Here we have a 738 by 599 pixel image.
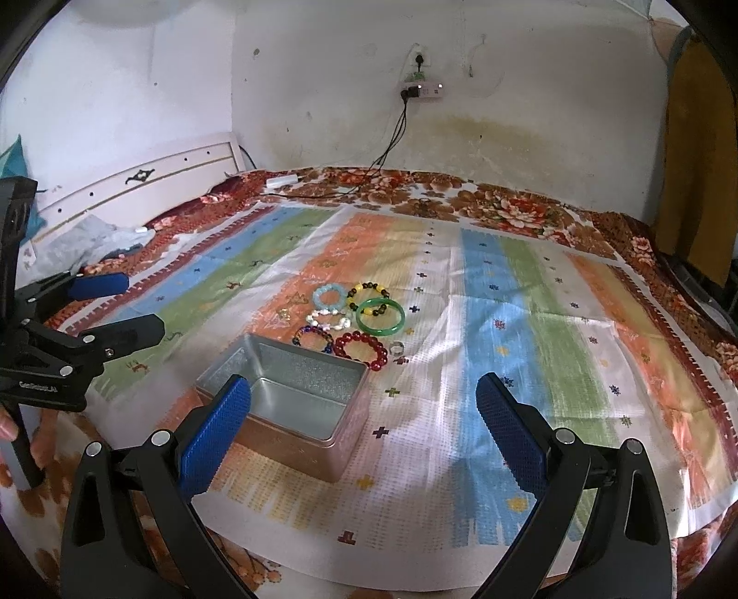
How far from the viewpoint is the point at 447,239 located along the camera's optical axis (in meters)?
0.694

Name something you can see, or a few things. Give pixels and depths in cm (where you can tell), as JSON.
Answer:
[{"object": "white headboard", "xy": [139, 184], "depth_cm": 76.0}, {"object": "green bangle", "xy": [380, 331]}, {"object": "light blue bracelet", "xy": [318, 299]}, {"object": "striped cloth", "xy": [484, 285], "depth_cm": 50.9}, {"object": "yellow-and-dark bead bracelet", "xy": [369, 285]}, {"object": "red bead bracelet", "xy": [377, 363]}]

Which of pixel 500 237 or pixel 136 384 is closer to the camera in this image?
pixel 136 384

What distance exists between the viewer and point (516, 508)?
17.6 centimetres

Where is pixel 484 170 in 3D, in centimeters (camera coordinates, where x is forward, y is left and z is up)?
(98.7, -46.9, 53.2)

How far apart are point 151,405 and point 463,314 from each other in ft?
1.501

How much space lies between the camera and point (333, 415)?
0.272 meters

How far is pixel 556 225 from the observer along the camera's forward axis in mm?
812

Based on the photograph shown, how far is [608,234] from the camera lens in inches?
29.89

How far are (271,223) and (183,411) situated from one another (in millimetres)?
640

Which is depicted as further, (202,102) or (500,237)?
(202,102)

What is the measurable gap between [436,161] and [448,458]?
1095mm

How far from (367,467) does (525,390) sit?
0.705 feet

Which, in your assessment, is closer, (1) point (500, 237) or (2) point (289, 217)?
(1) point (500, 237)

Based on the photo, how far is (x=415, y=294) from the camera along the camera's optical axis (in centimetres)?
47.6

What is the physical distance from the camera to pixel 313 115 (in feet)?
3.489

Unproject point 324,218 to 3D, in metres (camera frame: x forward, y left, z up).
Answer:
(0.794, 0.125, 0.243)

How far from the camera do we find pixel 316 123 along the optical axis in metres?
1.081
